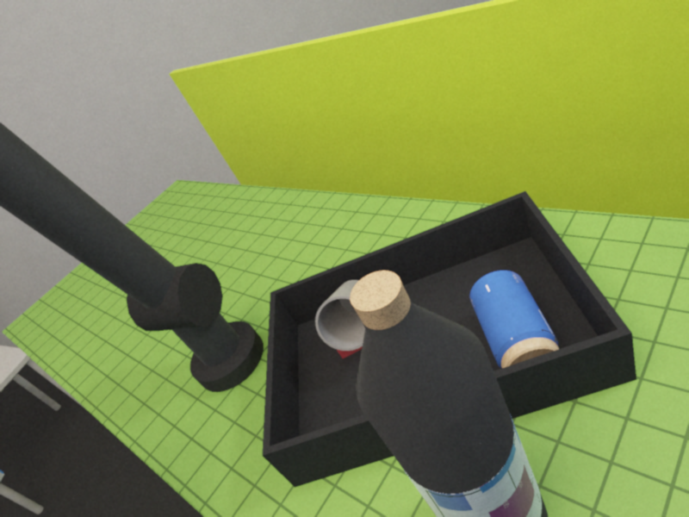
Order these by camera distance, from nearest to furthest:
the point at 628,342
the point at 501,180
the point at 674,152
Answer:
the point at 628,342
the point at 674,152
the point at 501,180

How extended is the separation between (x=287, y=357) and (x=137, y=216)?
0.89 meters

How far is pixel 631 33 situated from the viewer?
662mm

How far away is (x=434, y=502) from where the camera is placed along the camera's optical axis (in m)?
0.36

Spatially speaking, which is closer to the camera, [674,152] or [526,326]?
[526,326]

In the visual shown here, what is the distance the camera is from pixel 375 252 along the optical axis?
2.281 ft

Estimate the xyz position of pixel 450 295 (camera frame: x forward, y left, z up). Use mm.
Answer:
(678, -144, -50)

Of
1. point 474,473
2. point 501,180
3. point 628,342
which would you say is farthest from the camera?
point 501,180

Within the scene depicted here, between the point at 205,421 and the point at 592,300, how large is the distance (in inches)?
20.43

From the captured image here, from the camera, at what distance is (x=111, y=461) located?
1.92 meters

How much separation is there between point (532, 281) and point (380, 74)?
0.53 metres

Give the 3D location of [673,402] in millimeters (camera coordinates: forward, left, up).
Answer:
(468, -308, -135)

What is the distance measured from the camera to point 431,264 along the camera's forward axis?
2.330 ft

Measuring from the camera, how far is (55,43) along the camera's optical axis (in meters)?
2.16

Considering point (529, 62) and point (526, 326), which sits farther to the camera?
point (529, 62)

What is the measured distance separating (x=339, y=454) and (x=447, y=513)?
0.19 meters

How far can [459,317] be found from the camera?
643 mm

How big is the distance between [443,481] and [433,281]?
0.41 meters

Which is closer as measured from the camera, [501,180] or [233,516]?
[233,516]

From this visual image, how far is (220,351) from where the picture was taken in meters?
0.71

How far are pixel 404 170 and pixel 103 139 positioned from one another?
186.5cm

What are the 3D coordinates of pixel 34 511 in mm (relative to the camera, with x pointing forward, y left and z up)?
(1858, 1156, -941)

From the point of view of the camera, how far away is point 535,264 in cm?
65.6
